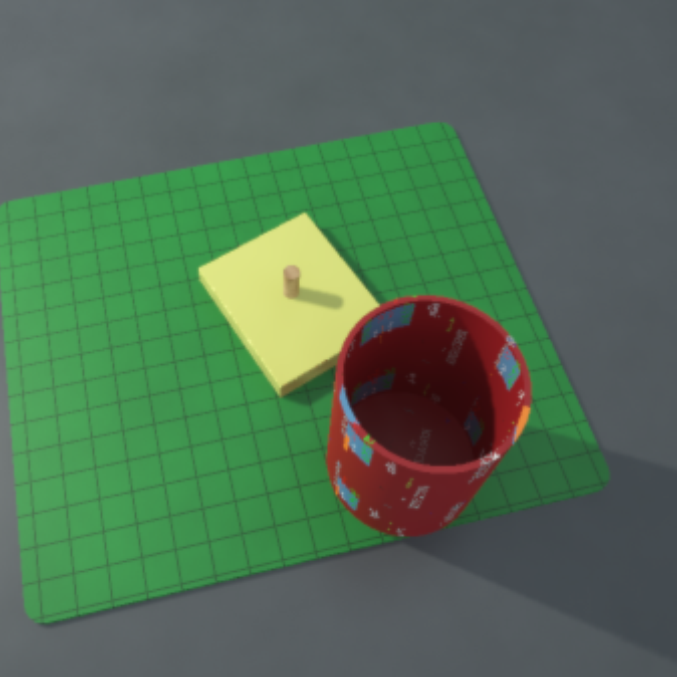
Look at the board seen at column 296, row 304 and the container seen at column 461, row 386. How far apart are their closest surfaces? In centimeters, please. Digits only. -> 2.4
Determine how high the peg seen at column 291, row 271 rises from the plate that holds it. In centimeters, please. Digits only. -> 2.1
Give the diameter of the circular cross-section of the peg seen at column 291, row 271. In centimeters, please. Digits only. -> 0.9
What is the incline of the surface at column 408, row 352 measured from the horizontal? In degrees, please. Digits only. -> 89
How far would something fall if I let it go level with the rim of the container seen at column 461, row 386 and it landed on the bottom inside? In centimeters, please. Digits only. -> 9.5
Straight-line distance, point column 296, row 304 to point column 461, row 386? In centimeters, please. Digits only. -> 10.1
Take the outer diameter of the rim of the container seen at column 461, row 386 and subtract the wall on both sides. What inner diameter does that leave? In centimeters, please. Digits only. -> 7.3
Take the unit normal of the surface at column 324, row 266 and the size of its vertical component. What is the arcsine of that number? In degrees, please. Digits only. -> 90
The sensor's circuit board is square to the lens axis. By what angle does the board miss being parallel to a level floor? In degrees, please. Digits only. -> 27
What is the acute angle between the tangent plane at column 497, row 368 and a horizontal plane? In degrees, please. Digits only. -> 89
